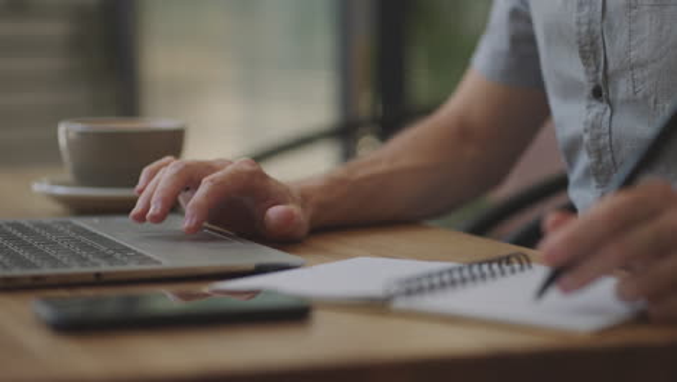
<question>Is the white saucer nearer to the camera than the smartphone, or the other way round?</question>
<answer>smartphone</answer>
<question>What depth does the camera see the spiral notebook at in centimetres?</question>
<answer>87.6</answer>
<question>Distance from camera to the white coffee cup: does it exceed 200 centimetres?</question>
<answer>No</answer>
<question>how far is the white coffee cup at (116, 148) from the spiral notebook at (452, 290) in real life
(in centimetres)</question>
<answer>41.8</answer>
